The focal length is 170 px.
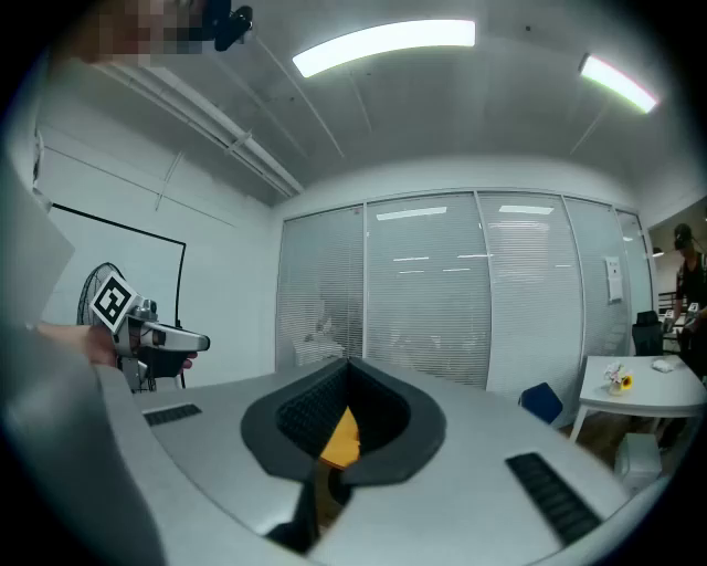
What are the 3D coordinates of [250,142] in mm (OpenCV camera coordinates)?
(-1003, -1346, 1197)

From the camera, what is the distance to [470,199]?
1.316 metres

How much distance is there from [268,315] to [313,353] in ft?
2.400

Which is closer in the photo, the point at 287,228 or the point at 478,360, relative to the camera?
the point at 478,360

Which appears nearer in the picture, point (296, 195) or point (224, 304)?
point (224, 304)

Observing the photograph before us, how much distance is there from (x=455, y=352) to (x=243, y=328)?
2114mm

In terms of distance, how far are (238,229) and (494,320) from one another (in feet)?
8.945

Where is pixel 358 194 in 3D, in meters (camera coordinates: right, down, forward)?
(0.058, -0.942, 1.711)

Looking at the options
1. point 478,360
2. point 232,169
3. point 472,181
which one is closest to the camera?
point 478,360

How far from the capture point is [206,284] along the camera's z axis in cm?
130.3

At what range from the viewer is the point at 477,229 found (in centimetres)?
126.9

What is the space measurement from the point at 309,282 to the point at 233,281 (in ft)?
2.764

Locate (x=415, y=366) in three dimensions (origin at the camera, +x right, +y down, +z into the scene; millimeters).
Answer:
(548, 757, 1317)

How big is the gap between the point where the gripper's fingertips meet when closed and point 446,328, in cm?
145.6

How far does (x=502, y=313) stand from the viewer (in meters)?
1.118

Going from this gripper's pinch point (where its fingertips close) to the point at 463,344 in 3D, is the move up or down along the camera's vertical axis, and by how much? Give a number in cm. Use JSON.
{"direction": "down", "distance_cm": 48.7}

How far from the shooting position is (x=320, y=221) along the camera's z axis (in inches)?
72.50

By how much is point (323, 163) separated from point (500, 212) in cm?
215.8

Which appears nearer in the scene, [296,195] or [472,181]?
[472,181]

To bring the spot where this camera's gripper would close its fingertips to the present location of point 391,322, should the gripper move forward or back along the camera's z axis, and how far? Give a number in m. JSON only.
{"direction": "forward", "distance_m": 1.335}

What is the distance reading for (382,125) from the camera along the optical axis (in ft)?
5.682

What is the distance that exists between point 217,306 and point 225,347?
0.427 meters

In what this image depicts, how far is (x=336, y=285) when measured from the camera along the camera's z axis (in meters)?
1.671

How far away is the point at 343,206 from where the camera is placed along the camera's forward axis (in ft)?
5.692

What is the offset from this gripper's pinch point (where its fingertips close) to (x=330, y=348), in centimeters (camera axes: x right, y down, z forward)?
(-21.8, 64.0, 149.8)

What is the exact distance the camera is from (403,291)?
1439 mm

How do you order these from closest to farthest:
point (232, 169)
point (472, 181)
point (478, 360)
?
1. point (478, 360)
2. point (472, 181)
3. point (232, 169)
